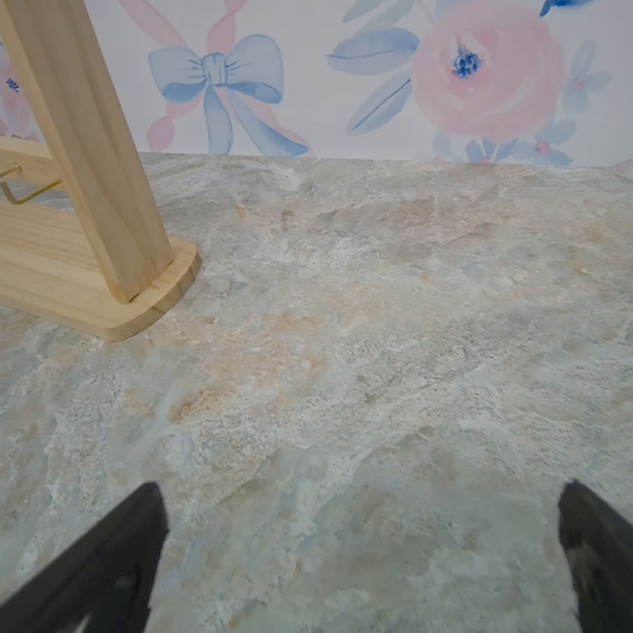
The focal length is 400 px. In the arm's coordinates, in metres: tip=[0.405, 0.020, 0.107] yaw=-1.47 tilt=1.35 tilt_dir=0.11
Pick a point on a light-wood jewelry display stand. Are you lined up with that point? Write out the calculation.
Light-wood jewelry display stand: at (23, 269)
Spot straight below the gripper: (372, 621)
Offset right in the picture ≈ -0.257 m
Offset up in the picture ≈ 0.186 m
Picture right, in the arm's axes = (cos(yaw), sin(yaw)) = (cos(-1.47), sin(-1.47)) = (0.101, -0.995)
Picture up, in the arm's axes = (-sin(yaw), cos(yaw)) = (0.995, 0.101)
Move = offset right · picture right + offset up · picture up = -0.257 · (0.101, -0.995) + 0.186 · (0.995, 0.101) = (0.159, 0.275) m
New position = tip + move = (0.405, 0.020) + (0.159, 0.275) = (0.564, 0.295) m
Length of the move = √(0.159² + 0.275²) = 0.318 m
Lined up (within 0.02 m)? 0.318 ≥ 0.02, so no
